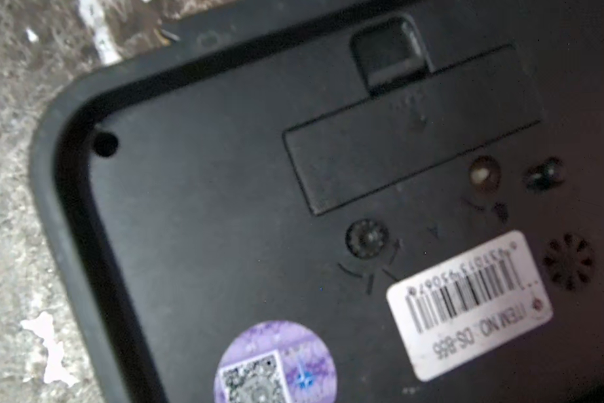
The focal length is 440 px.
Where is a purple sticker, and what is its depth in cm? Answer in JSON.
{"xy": [278, 371], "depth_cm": 8.5}
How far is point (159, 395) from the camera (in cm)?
8.2
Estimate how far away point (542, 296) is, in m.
0.093
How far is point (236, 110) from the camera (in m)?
0.089
